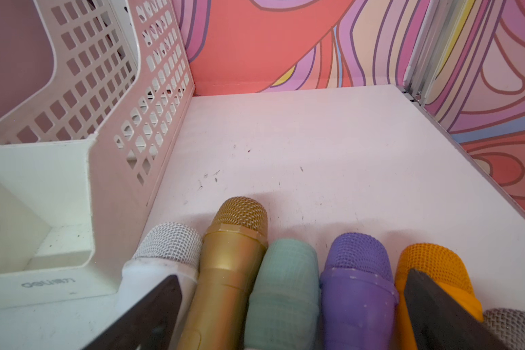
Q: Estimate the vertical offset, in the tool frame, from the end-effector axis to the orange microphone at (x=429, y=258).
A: 3 cm down
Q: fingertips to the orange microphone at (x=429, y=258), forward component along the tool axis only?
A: 4 cm
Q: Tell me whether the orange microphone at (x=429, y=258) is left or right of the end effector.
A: right
